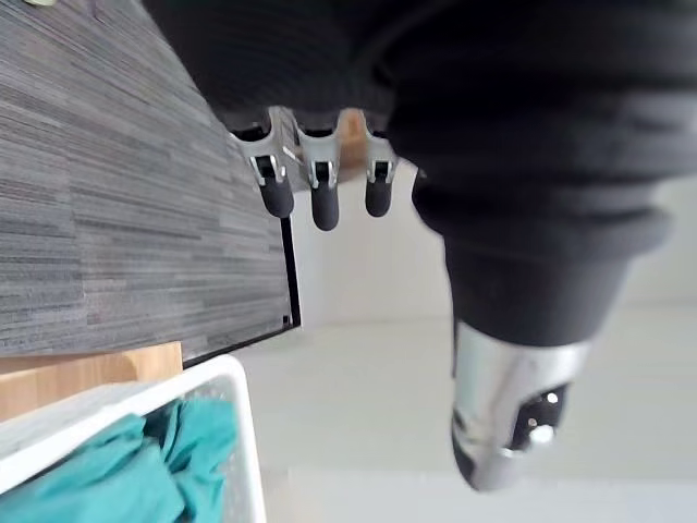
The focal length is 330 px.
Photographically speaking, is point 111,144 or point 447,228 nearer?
point 447,228

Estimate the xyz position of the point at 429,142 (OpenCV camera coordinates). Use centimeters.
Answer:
(1.3, -2.4, 6.2)

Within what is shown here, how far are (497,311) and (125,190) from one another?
42.11 inches

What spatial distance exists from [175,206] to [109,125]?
266 millimetres

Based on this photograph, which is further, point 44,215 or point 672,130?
point 44,215

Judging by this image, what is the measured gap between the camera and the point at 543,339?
79mm

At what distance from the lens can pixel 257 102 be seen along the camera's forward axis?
0.234ft

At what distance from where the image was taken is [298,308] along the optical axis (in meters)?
1.551

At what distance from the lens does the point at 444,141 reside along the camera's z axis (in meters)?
0.061

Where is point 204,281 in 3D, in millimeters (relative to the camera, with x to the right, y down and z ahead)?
(-543, 36, 1158)

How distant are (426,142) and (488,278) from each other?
35 mm

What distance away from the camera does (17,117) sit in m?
0.673

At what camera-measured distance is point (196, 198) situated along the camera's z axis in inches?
44.70

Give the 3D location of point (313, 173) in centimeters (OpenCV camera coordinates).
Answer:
(-2.4, -5.2, 17.6)

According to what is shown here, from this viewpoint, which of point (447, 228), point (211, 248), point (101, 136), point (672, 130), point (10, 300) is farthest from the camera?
point (211, 248)

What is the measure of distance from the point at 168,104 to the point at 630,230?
1.277m

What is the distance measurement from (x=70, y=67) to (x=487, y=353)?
1.116 m

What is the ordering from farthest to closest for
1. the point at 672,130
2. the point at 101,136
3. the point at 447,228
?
the point at 101,136, the point at 447,228, the point at 672,130

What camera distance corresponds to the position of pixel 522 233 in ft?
0.211

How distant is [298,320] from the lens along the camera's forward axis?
1.558m

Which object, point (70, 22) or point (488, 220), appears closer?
point (488, 220)

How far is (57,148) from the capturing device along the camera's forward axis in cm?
74.2

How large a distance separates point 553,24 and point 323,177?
141 mm
